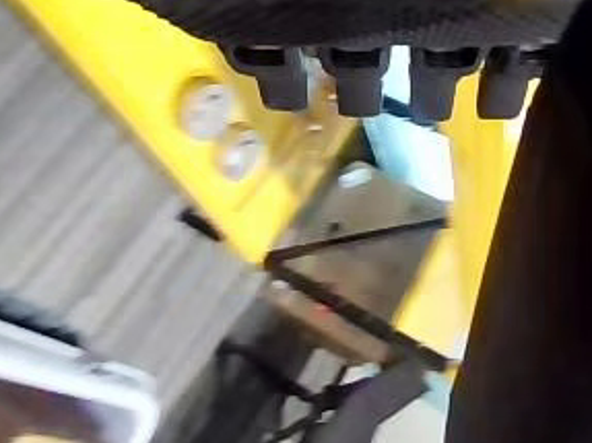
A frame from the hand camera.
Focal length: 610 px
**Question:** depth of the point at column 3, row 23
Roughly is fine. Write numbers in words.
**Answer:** eighty-nine centimetres

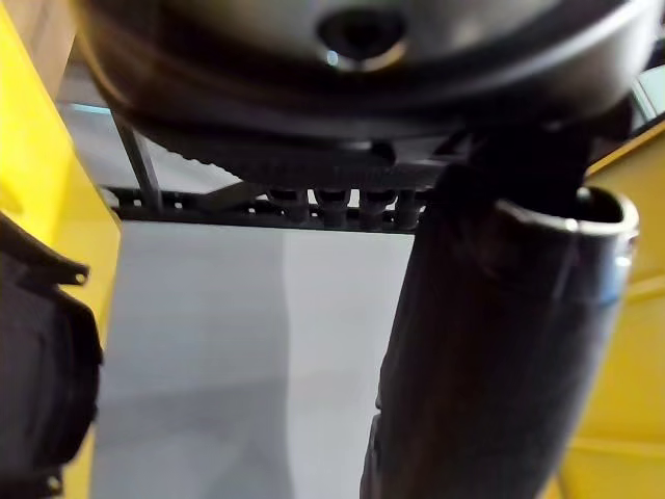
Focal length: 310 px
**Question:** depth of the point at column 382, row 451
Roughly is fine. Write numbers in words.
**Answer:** seven centimetres

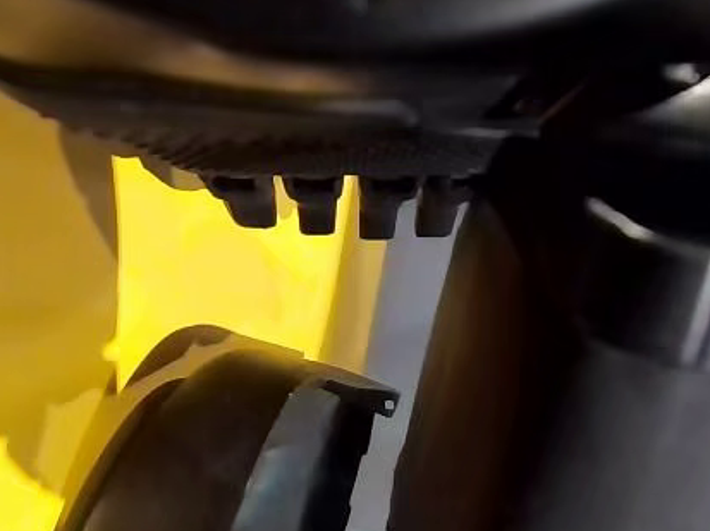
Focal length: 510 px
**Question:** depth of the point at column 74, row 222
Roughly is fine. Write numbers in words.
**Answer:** thirteen centimetres

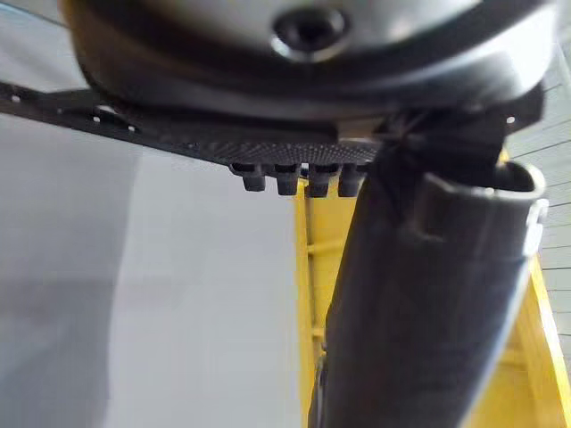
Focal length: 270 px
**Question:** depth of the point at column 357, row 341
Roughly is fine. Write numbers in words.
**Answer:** six centimetres

